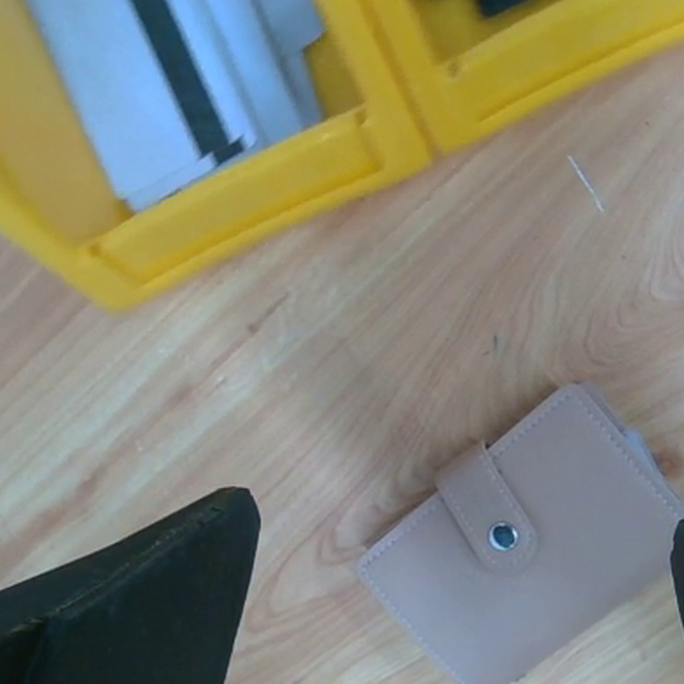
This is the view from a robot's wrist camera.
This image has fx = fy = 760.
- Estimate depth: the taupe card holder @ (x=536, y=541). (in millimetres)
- Depth: 259 mm.
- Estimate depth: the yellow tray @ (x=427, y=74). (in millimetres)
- Depth: 213 mm.
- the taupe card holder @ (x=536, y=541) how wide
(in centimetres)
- Close to 10.5 cm.
